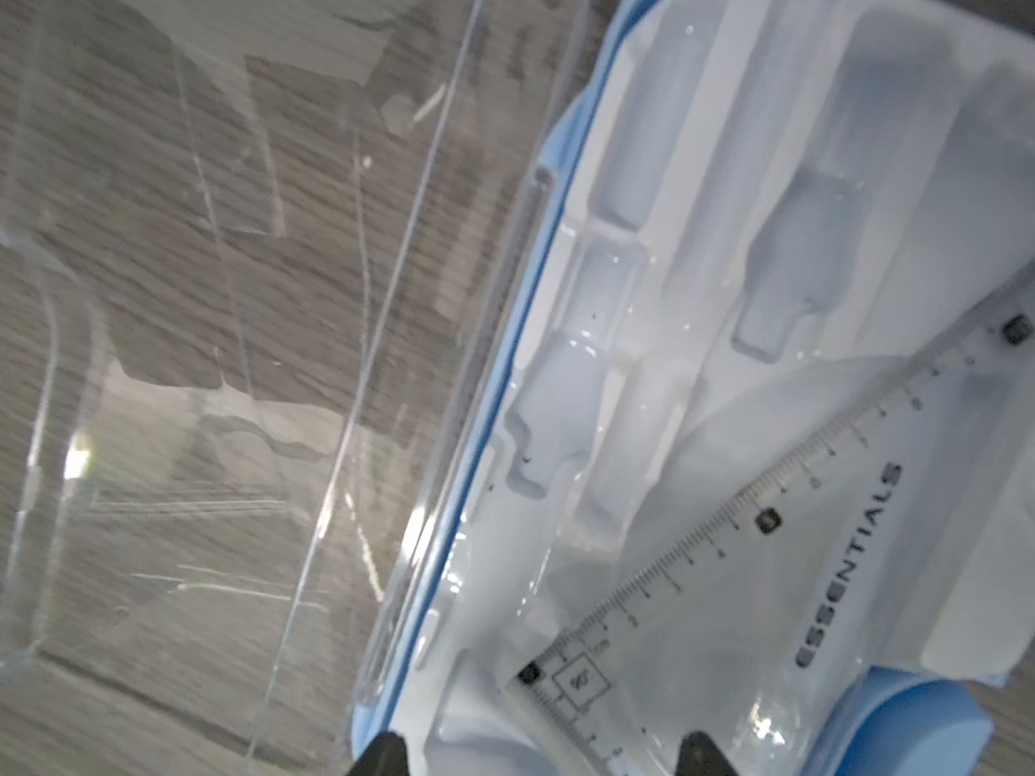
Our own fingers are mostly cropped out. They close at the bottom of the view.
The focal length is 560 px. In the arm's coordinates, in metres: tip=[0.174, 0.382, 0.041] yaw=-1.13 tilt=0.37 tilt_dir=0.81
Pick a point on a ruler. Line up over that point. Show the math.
Ruler: at (561, 686)
Where the gripper would land: (573, 709)
Offset right in the picture ~ -0.003 m
Offset up in the picture ~ 0.004 m
Picture right, in the arm's axes = (cos(yaw), sin(yaw)) = (cos(-1.13), sin(-1.13)) = (0.427, -0.904)
Picture up, in the arm's axes = (-sin(yaw), cos(yaw)) = (0.904, 0.427)
Move = offset right * picture right + offset up * picture up = -0.003 * (0.427, -0.904) + 0.004 * (0.904, 0.427) = (0.002, 0.004) m
Goal = tip + move = (0.174, 0.382) + (0.002, 0.004) = (0.176, 0.386) m
Length of the move = sqrt(0.002**2 + 0.004**2) = 0.004 m
Already lined up (within 0.02 m)? 0.004 < 0.02, so yes
